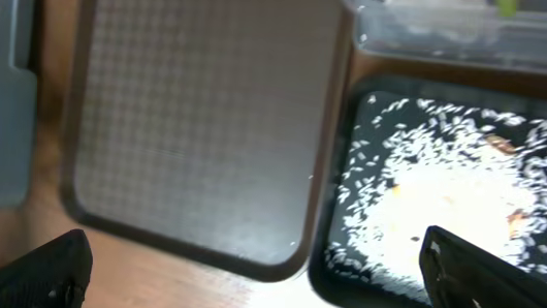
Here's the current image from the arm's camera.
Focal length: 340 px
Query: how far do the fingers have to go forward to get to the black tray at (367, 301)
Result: 0.127 m
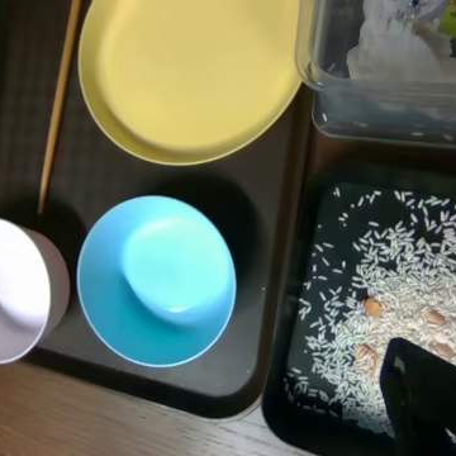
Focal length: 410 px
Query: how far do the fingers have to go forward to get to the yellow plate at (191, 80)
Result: 0.271 m
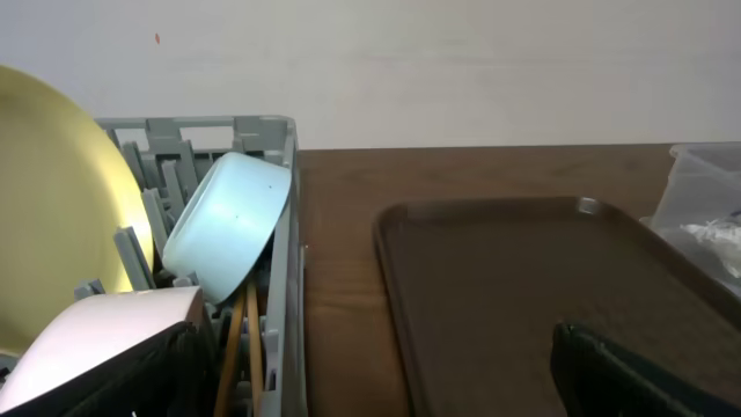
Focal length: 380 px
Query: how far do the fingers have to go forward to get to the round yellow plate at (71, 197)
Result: 0.184 m
